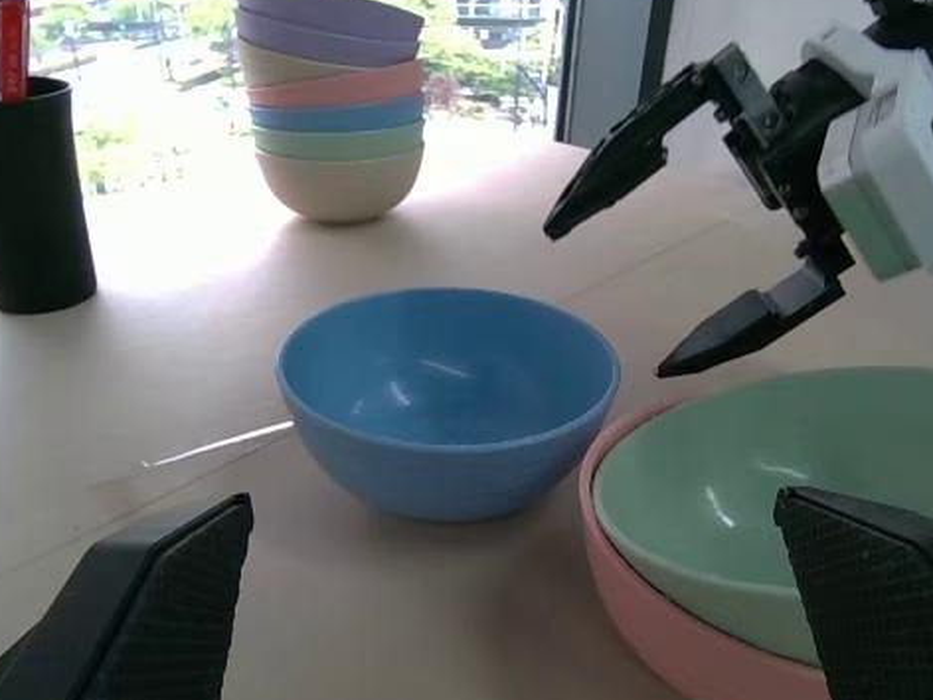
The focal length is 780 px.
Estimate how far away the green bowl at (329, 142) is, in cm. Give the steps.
Actual size ~ 11.9 cm
Edge pixels: (258, 145), (422, 139)
Apparent size = sqrt((422 - 258)**2 + (145 - 139)**2) = 164 px
Depth = focal length * actual size / apparent size = 780 * 11.9 / 164 = 56.6 cm
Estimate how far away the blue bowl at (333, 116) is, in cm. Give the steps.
Actual size ~ 12.2 cm
Edge pixels: (254, 122), (424, 110)
Apparent size = sqrt((424 - 254)**2 + (122 - 110)**2) = 170 px
Depth = focal length * actual size / apparent size = 780 * 12.2 / 170 = 56.0 cm
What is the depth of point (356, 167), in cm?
54.2
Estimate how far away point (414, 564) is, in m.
0.28
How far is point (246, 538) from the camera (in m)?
0.10
